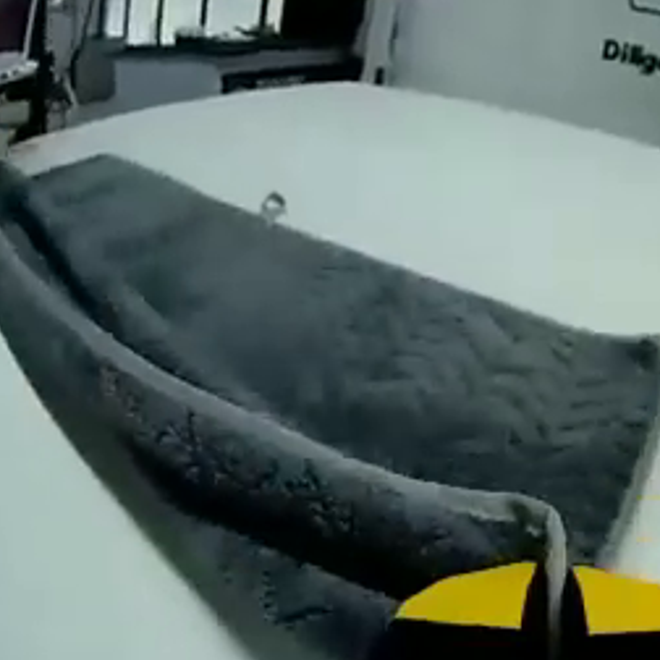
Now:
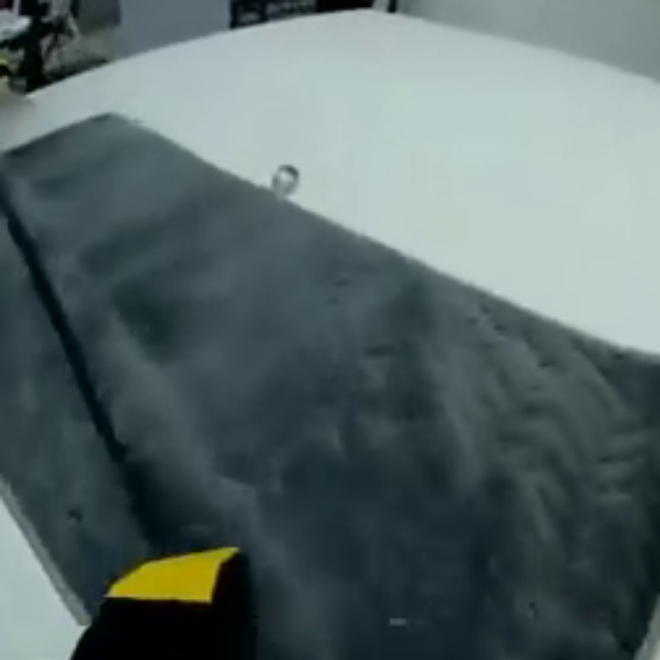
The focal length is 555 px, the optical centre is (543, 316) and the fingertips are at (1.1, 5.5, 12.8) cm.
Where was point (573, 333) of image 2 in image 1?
[540, 318]
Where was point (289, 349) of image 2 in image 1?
[277, 324]
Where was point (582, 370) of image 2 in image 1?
[548, 342]
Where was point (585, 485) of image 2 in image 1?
[550, 424]
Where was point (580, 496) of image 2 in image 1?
[545, 431]
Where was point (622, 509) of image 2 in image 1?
[586, 441]
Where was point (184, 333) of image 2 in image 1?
[184, 310]
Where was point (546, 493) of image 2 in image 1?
[513, 429]
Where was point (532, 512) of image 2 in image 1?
[497, 445]
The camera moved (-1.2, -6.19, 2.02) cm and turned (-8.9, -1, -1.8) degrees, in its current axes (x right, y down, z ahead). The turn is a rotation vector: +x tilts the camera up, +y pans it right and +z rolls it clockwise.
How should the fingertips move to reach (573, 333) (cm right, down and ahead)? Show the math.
Match in image 1: (540, 318)
Lens distortion: small
Corrected for the turn = (540, 318) rotated by (8.9, 1, 1.8) degrees = (551, 231)
Parallax in y = 231 − 333 = -102 px
Pixels from centre = 231 − 316 = -85 px
Depth = (focal length × move down − pixels from centre × move ahead) ÷ parallax = (555 × (-6.19) − (-85) × 2.02) ÷ (-102) = (-3435.45 − (-171.7)) ÷ (-102) = -3263.75 ÷ (-102) = 32.0 cm
Right of the camera = (x − centre x) × depth ÷ focal length = (573 − 543) × 32.0 ÷ 555 = 1.7 cm
Down from the camera = (y − centre y) × depth ÷ focal length = (333 − 316) × 32.0 ÷ 555 = 1.0 cm
From the fingertips = (right, down, depth) − fingertips = (1.7, 1.0, 32.0) − (1.1, 5.5, 12.8) = (0.6, -4.5, 19.2) cm
Would closing now pinch that exact spot? no
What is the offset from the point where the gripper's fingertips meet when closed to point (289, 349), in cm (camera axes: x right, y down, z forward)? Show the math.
Match in image 1: (277, 324)
Lens distortion: noticeable, but triangulation still works here
Corrected for the turn = (277, 324) rotated by (8.9, 1, 1.8) degrees = (287, 229)
Parallax in y = 229 − 349 = -120 px
Pixels from centre = 229 − 316 = -87 px
Depth = (focal length × move down − pixels from centre × move ahead) ÷ parallax = (555 × (-6.19) − (-87) × 2.02) ÷ (-120) = (-3435.45 − (-175.74)) ÷ (-120) = -3259.71 ÷ (-120) = 27.2 cm
Right of the camera ≈ -13.5 cm
Down from the camera ≈ 1.8 cm
From the fingertips = (right, down, depth) − fingertips = (-13.5, 1.8, 27.2) − (1.1, 5.5, 12.8) = (-14.6, -3.7, 14.4) cm
Would closing now pinch that exact spot? no
